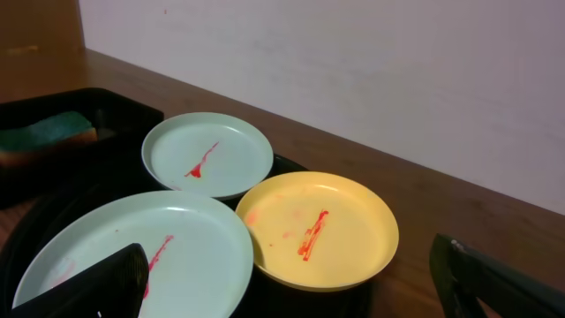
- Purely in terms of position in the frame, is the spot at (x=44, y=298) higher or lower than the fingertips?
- Lower.
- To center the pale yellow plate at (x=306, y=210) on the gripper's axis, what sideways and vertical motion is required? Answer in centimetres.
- Right by 3.2 centimetres, down by 14.1 centimetres.
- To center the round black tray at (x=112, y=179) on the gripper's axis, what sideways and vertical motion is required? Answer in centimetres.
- Left by 21.7 centimetres, down by 10.7 centimetres.
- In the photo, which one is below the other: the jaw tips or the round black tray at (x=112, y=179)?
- The jaw tips.
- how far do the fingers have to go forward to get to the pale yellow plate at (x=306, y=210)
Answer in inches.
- 9.1 inches.
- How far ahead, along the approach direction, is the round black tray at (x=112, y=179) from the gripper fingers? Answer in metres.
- 0.249 metres.
